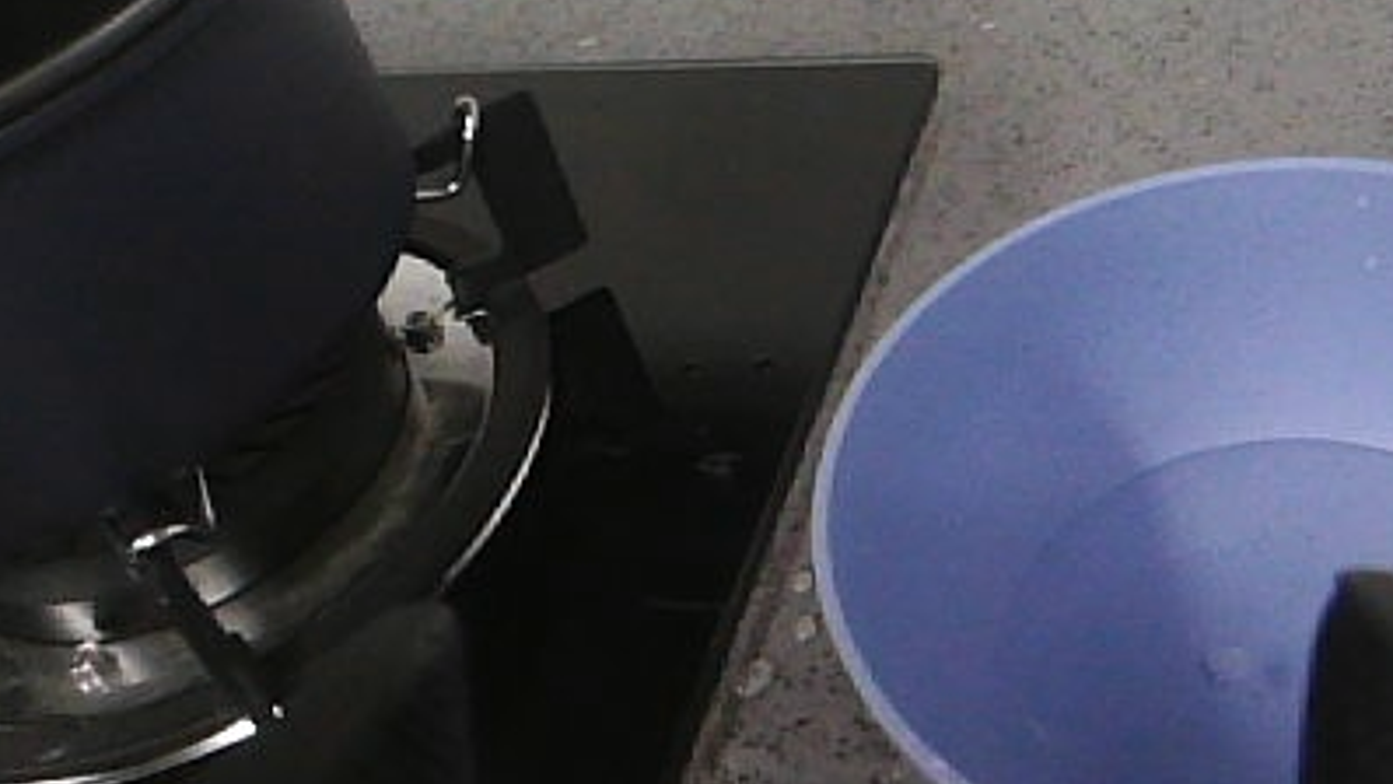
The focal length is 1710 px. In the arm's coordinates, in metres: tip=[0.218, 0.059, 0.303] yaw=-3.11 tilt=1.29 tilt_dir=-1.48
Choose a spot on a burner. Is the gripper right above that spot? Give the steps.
Burner: at (99, 659)
Going straight down, the gripper lands: below the picture
Gap right in the picture ≈ -0.203 m
Gap up in the picture ≈ 0.166 m
Picture right, in the arm's axes = (cos(yaw), sin(yaw)) = (cos(-3.11), sin(-3.11)) = (-1.000, -0.032)
Picture up, in the arm's axes = (-sin(yaw), cos(yaw)) = (0.032, -1.000)
Move = gap right × picture right + gap up × picture up = -0.203 × (-1.000, -0.032) + 0.166 × (0.032, -1.000) = (0.208, -0.160) m
Target = tip + move = (0.218, 0.059) + (0.208, -0.160) = (0.426, -0.101) m
Distance to move = √(0.208² + (-0.160)²) = 0.262 m
Lined up (within 0.02 m)? 0.262 ≥ 0.02, so no
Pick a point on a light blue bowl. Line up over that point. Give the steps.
Light blue bowl: at (1212, 390)
Going straight down, the gripper lands: below the picture
Gap right in the picture ≈ 0.035 m
Gap up in the picture ≈ 0.177 m
Picture right, in the arm's axes = (cos(yaw), sin(yaw)) = (cos(-3.11), sin(-3.11)) = (-1.000, -0.032)
Picture up, in the arm's axes = (-sin(yaw), cos(yaw)) = (0.032, -1.000)
Move = gap right × picture right + gap up × picture up = 0.035 × (-1.000, -0.032) + 0.177 × (0.032, -1.000) = (-0.029, -0.178) m
Target = tip + move = (0.218, 0.059) + (-0.029, -0.178) = (0.189, -0.119) m
Distance to move = √((-0.029)² + (-0.178)²) = 0.180 m
Lined up before moving (within 0.02 m)? 0.180 ≥ 0.02, so no
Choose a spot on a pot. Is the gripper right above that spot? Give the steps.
Pot: at (92, 180)
Going straight down, the gripper lands: below the picture
Gap right in the picture ≈ -0.142 m
Gap up in the picture ≈ 0.164 m
Picture right, in the arm's axes = (cos(yaw), sin(yaw)) = (cos(-3.11), sin(-3.11)) = (-1.000, -0.032)
Picture up, in the arm's axes = (-sin(yaw), cos(yaw)) = (0.032, -1.000)
Move = gap right × picture right + gap up × picture up = -0.142 × (-1.000, -0.032) + 0.164 × (0.032, -1.000) = (0.147, -0.159) m
Target = tip + move = (0.218, 0.059) + (0.147, -0.159) = (0.365, -0.100) m
Distance to move = √(0.147² + (-0.159)²) = 0.217 m
Lined up (within 0.02 m)? 0.217 ≥ 0.02, so no
